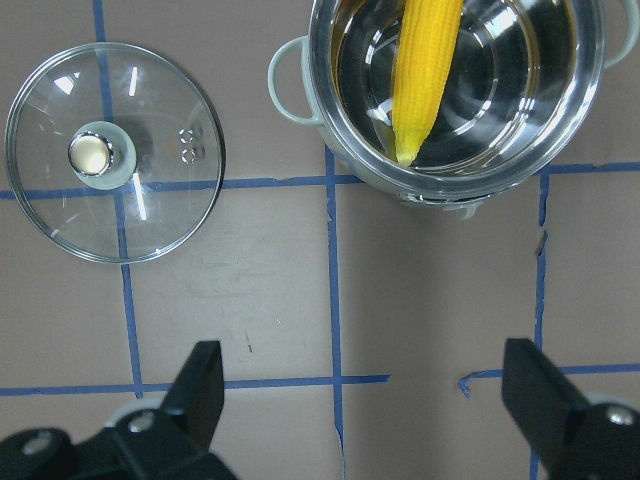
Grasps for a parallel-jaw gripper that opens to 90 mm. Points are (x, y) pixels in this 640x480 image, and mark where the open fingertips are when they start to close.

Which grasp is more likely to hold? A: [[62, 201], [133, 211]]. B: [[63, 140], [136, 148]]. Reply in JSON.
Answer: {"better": "B", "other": "misses"}

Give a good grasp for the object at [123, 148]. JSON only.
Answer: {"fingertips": [[62, 143], [139, 165]]}

